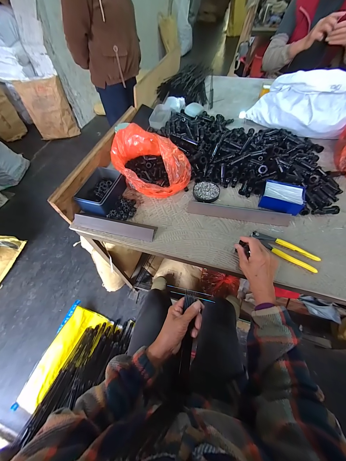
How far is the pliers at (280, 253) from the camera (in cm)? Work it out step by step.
Opposite edges: (254, 231), (319, 261)
Actual size parallel to the image plane ~ 18.0 cm
Apparent size = sqrt((319 - 254)**2 + (261 - 231)**2) = 72 px
Focal length ~ 180 px
Depth = focal length * actual size / apparent size = 180 * 18.0 / 72 = 45.0 cm
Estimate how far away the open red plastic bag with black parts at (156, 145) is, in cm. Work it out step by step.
Opposite edges: (118, 130), (179, 191)
Actual size parallel to the image plane ~ 26.9 cm
Apparent size = sqrt((179 - 118)**2 + (191 - 130)**2) = 86 px
Depth = focal length * actual size / apparent size = 180 * 26.9 / 86 = 56.3 cm
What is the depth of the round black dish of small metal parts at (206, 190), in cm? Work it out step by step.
Opposite edges: (192, 192), (220, 192)
Actual size parallel to the image plane ~ 8.8 cm
Apparent size = 220 - 192 = 28 px
Depth = focal length * actual size / apparent size = 180 * 8.8 / 28 = 56.6 cm
